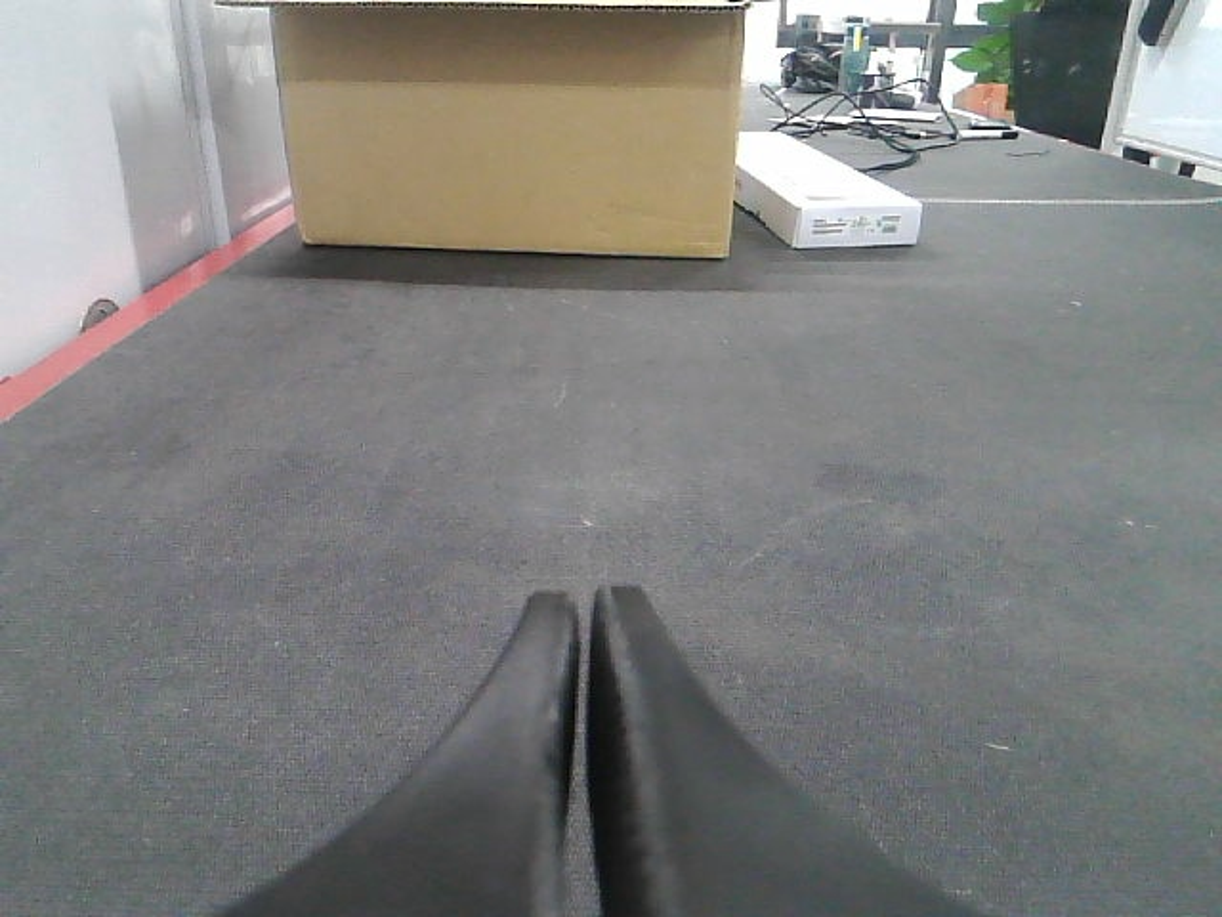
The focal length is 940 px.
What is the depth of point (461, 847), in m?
0.065
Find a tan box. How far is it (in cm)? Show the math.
Pixel: (503, 125)
Endpoints: (285, 128), (736, 128)
Apparent size = 736 - 285 = 451 px
True size ≈ 44.8 cm
Distance = focal length * true size / apparent size = 940 * 44.8 / 451 = 93.4 cm
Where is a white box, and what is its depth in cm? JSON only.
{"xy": [812, 199], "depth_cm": 105.0}
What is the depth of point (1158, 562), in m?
0.456
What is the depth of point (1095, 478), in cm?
53.6
